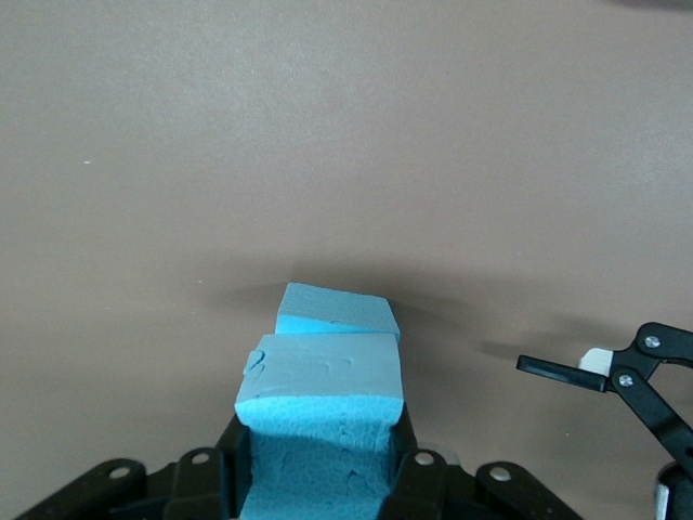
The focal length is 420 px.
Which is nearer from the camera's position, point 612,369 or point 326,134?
point 612,369

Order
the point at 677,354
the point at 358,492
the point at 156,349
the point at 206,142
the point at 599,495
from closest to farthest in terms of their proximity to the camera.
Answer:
the point at 358,492, the point at 677,354, the point at 206,142, the point at 156,349, the point at 599,495

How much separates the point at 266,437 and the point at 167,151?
0.166 m

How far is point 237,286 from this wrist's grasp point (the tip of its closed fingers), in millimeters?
112

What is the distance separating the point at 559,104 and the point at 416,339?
160 mm

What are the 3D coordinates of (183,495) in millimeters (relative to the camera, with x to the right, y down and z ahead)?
(-38, 52, 94)

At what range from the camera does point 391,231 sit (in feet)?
0.808

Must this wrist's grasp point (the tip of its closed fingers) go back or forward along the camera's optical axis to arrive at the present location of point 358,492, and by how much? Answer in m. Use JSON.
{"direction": "back", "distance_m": 0.021}

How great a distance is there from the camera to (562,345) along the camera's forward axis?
26.9cm

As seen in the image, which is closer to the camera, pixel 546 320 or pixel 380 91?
pixel 380 91

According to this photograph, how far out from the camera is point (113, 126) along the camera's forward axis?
0.737 ft

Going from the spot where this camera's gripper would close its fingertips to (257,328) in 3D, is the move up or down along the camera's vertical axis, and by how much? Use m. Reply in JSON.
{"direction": "up", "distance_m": 0.024}

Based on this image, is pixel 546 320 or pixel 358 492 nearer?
pixel 358 492

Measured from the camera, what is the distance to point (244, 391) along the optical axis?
0.467ft

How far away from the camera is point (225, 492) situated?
0.106 m

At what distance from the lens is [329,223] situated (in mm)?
243

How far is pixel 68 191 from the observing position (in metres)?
0.230

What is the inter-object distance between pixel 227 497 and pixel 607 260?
250 mm

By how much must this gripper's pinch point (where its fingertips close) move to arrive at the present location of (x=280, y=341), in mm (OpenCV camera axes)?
(-20, -28, 20)

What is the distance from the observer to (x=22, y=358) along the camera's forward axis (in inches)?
9.77

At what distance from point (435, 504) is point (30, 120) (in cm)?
26.3

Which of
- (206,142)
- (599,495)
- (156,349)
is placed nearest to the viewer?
(206,142)

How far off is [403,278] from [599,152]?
13.6cm

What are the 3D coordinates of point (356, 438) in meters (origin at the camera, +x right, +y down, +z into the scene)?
(0.002, 0.058, 0.141)

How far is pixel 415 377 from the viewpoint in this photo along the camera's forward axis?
0.267m

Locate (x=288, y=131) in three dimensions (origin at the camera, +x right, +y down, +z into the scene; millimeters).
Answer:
(-34, -73, 231)

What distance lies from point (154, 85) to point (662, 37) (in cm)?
28.0
